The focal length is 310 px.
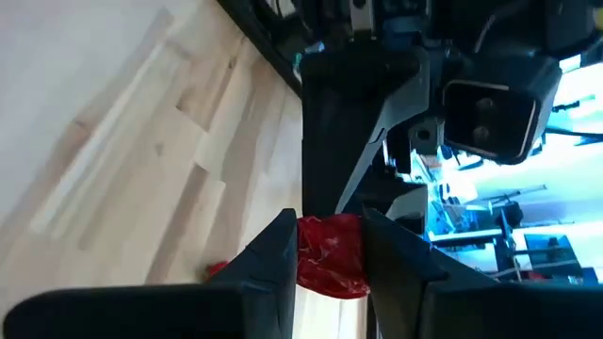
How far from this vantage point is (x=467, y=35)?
0.186 m

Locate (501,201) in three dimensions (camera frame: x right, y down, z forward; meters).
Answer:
(2.537, 0.413, 3.937)

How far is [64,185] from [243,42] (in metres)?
0.293

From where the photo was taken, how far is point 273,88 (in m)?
0.457

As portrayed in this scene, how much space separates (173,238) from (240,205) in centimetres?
9.0

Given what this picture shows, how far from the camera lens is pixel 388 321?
0.258ft

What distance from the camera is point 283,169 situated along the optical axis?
1.403ft

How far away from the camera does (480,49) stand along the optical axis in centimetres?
18.7

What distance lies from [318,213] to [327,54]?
2.91 inches

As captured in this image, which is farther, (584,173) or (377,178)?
(584,173)

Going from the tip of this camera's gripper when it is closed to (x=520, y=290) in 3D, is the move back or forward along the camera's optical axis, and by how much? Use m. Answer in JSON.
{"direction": "back", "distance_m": 0.072}

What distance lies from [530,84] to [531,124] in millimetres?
19

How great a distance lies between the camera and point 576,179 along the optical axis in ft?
11.866

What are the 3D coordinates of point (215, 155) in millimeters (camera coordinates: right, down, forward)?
(-98, -16, 330)

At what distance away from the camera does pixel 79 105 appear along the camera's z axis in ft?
0.748

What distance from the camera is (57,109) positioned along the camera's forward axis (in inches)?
8.48

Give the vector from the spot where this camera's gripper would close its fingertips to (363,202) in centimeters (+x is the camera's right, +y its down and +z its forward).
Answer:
(1.9, -0.1, 5.2)

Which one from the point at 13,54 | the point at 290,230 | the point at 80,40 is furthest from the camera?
the point at 80,40

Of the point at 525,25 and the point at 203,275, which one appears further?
the point at 203,275

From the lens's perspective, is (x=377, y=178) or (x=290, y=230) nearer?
(x=290, y=230)

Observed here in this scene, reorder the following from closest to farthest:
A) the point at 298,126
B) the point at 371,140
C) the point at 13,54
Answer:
1. the point at 371,140
2. the point at 13,54
3. the point at 298,126

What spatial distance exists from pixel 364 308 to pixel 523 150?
1.483 feet

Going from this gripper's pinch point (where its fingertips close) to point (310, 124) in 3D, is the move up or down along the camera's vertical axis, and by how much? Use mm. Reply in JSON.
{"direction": "up", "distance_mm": 37}

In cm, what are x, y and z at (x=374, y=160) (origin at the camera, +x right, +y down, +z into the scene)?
(4.0, -0.6, 17.9)

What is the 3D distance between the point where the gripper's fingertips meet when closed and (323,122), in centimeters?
4.1

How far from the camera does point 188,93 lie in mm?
319

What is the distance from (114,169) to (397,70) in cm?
22.4
